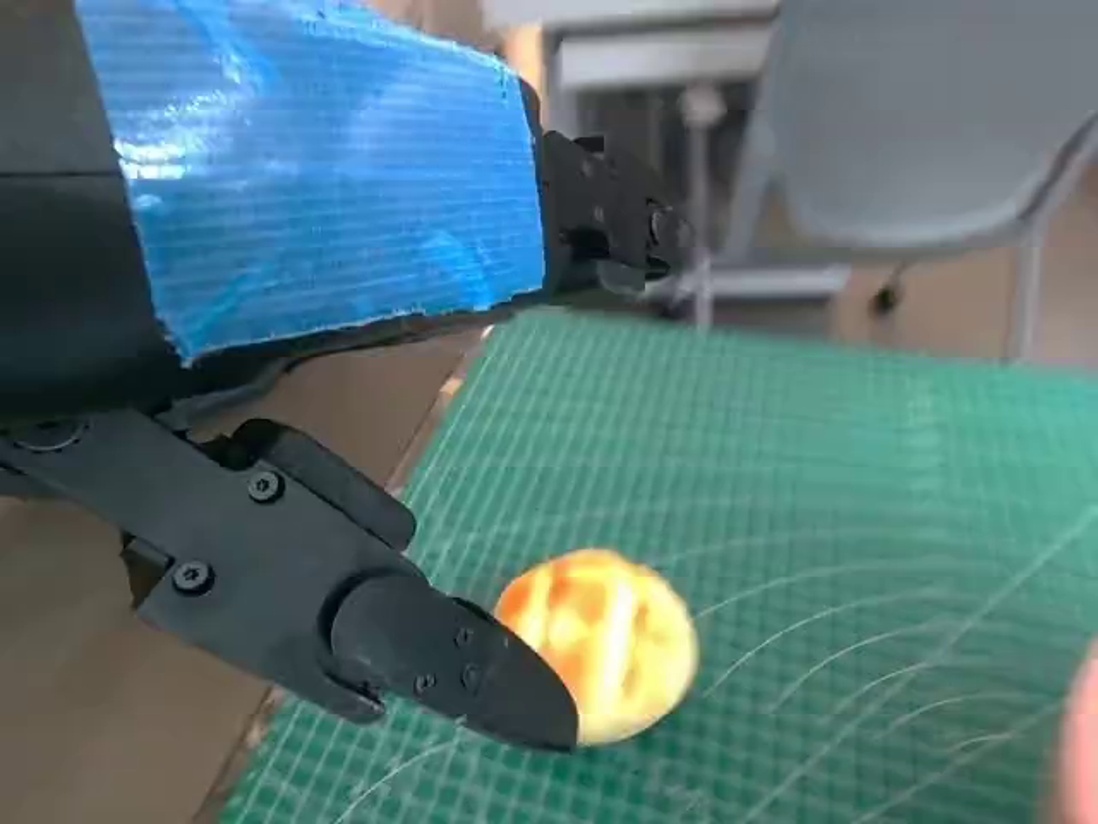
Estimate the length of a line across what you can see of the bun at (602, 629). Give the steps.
True size ≈ 6.7 cm
Edge pixels: (555, 558), (661, 717)
Apparent size = √((661 − 555)² + (717 − 558)²) = 191 px
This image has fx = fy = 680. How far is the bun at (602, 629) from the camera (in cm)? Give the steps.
Distance = focal length × true size ÷ apparent size = 680 × 6.7 ÷ 191 = 23.9 cm
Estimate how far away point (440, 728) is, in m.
0.26
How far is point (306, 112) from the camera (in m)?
0.06
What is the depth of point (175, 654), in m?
0.29
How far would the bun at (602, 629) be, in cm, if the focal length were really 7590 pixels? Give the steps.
Distance = focal length × true size ÷ apparent size = 7590 × 6.7 ÷ 191 = 266.2 cm
